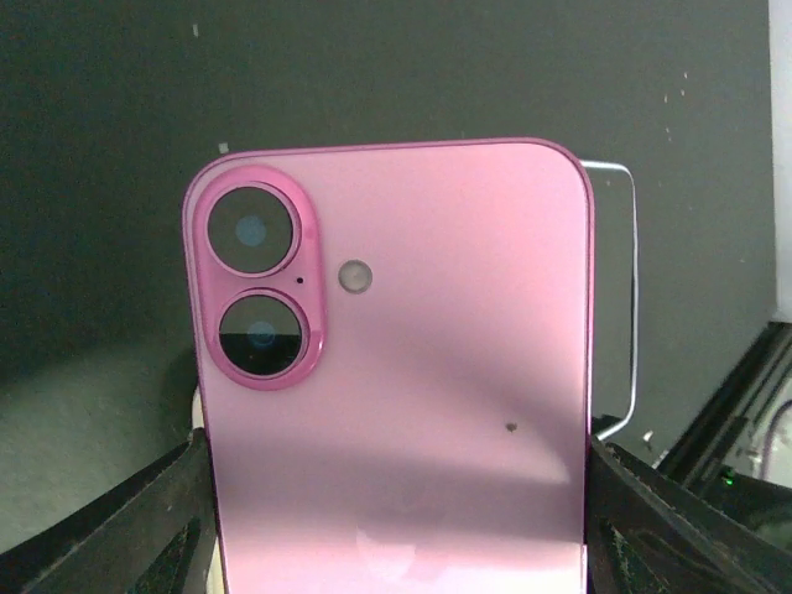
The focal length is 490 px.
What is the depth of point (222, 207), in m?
0.077
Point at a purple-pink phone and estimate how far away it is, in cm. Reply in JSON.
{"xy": [391, 296], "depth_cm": 8.1}
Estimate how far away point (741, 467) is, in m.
0.460
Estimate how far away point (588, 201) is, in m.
0.080
